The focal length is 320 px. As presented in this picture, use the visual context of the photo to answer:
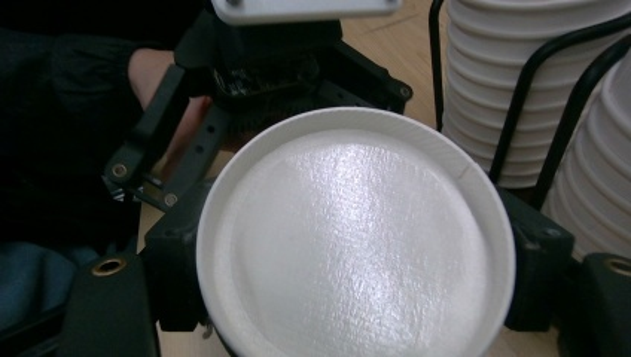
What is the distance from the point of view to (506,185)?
0.229 meters

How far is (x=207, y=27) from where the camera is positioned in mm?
144

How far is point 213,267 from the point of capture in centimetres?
7.4

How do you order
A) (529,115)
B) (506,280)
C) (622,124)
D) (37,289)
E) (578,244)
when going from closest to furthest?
(506,280), (622,124), (578,244), (529,115), (37,289)

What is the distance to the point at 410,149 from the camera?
89 mm

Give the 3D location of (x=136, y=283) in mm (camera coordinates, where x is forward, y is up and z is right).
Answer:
(62, -20, -35)

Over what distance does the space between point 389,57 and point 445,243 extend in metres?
0.365

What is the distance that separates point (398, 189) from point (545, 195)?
143 millimetres

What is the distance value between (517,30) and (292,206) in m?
0.146

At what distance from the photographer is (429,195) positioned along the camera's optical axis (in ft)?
0.275

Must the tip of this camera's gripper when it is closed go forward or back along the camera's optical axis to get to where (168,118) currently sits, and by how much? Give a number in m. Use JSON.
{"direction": "forward", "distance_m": 0.025}

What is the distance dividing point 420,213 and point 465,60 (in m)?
0.145

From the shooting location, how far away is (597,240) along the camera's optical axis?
0.140 m

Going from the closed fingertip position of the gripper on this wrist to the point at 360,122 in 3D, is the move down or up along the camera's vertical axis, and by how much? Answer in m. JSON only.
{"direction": "up", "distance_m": 0.022}

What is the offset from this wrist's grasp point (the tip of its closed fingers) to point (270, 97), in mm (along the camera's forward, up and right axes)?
(34, 43, -29)

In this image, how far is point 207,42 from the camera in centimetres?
14.2

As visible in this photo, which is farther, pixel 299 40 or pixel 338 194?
pixel 299 40

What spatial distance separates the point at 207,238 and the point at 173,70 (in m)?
0.094

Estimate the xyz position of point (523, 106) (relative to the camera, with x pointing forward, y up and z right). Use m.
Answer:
(0.173, 0.039, 0.112)

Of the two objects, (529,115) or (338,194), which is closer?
(338,194)

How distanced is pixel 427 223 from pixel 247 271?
4.5 centimetres

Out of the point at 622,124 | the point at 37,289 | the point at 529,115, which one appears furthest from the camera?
the point at 37,289

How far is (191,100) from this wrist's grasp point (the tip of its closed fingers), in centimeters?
9.5

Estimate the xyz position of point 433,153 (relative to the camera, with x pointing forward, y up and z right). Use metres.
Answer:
(0.087, 0.007, 0.032)

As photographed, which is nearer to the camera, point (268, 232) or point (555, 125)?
point (268, 232)

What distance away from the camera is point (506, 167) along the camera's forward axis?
215 mm

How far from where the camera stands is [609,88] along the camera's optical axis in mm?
123
